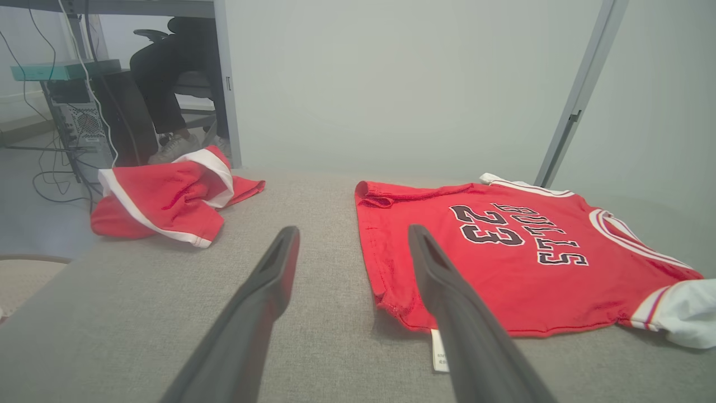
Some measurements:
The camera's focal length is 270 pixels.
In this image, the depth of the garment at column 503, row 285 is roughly 29.1 cm.
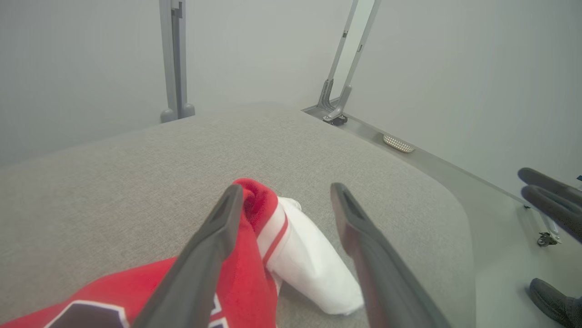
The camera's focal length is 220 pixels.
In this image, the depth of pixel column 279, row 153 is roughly 37.7 cm.
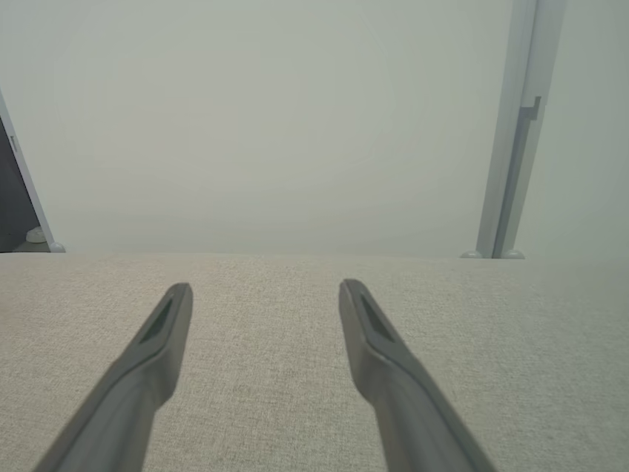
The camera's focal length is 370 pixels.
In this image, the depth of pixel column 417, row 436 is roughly 6.4 cm.
